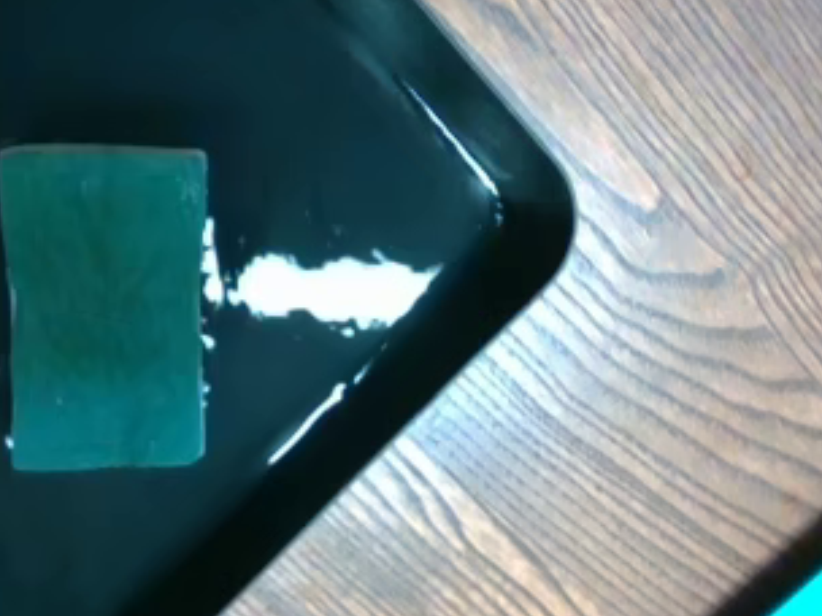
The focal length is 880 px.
[request] Sanity check: how long is the green sponge really?
[reply] Somewhere around 0.090 m.
[request] Which is nearer in depth, the black tray or the green sponge?
[reply] Pretty sure it's the green sponge.
[request] Width across the green sponge, please.
[reply] I'd estimate 0.052 m.
